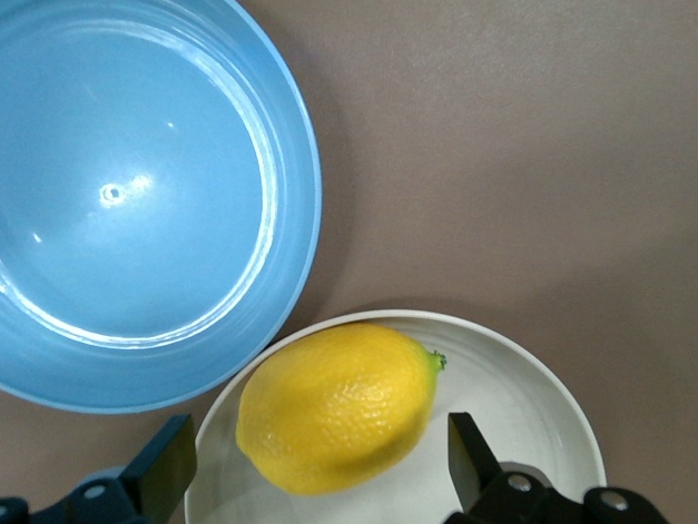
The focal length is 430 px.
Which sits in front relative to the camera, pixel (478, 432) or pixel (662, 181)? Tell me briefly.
It's pixel (478, 432).
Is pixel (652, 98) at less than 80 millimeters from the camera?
nope
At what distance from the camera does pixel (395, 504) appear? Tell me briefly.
It's roughly 215 millimeters from the lens.
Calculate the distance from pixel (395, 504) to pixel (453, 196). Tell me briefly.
~156 millimeters
